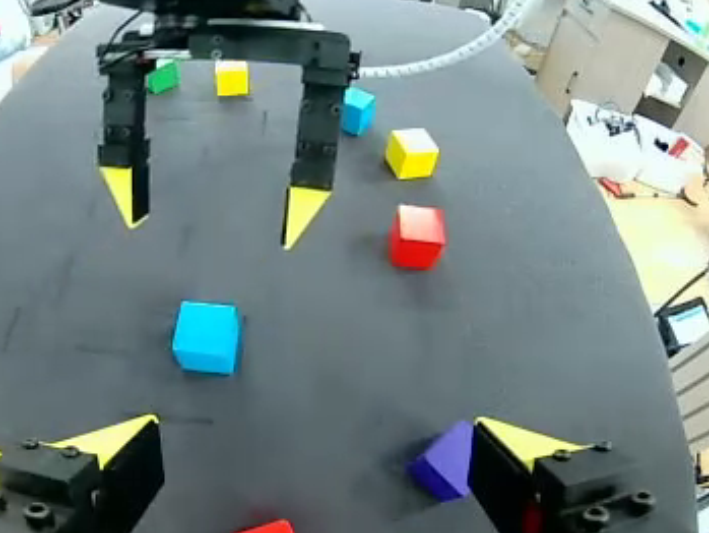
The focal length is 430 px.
Which word wrongly describes where the blue cube at 206,340 is relative to the purple cube at 441,470, left or right?
right
If the red cube at 419,239 and the purple cube at 441,470 were lined up directly in front of the lens without changing how far each is from it, which would be at least partly hidden, the red cube at 419,239 or the purple cube at 441,470?
the red cube
In this frame rotated by 180 degrees, is the yellow cube at 409,151 to the right or left of the blue cube at 206,340?
left
If the camera were focused on the purple cube at 441,470, would switching to the yellow cube at 409,151 mean focusing farther away?
yes
